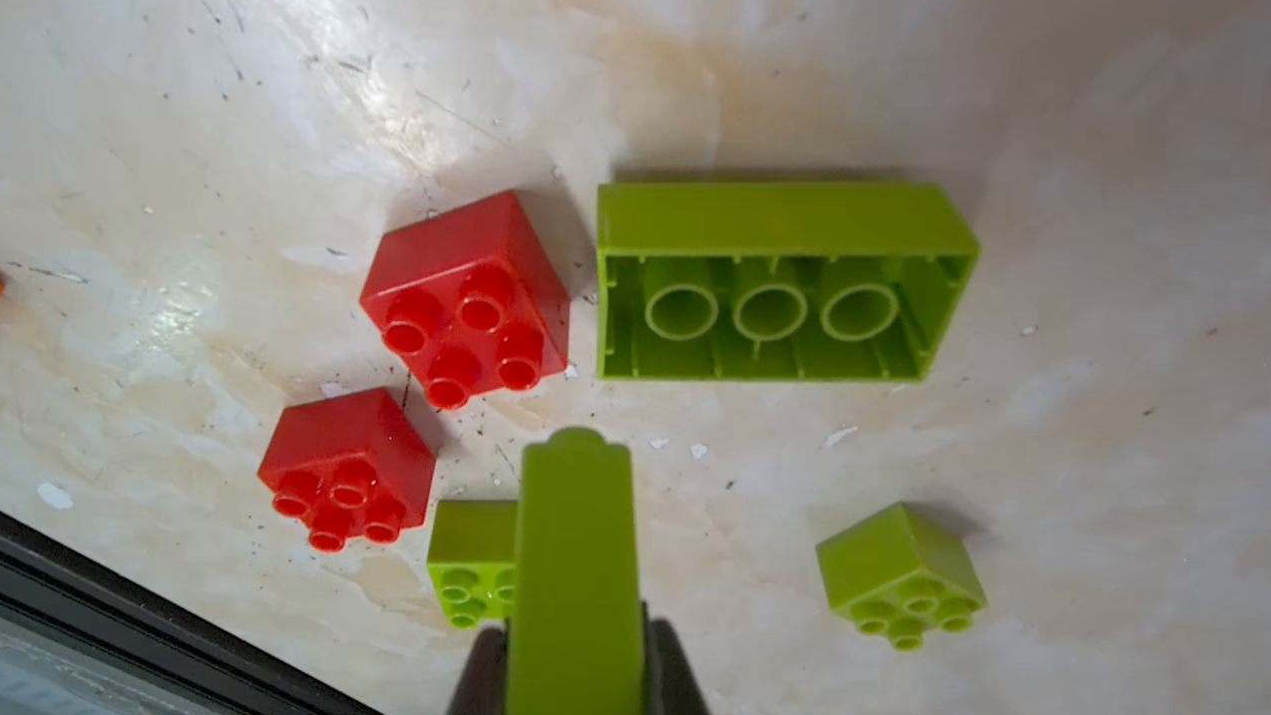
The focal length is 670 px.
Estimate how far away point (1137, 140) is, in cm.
12.5
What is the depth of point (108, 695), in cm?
29.8
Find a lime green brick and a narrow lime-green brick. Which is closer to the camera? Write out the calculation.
Lime green brick: pixel (780, 279), depth ≈ 12.0 cm
Narrow lime-green brick: pixel (572, 709), depth ≈ 7.3 cm
Compare the depths: 7.3 < 12.0
Answer: narrow lime-green brick
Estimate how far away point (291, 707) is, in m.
0.339
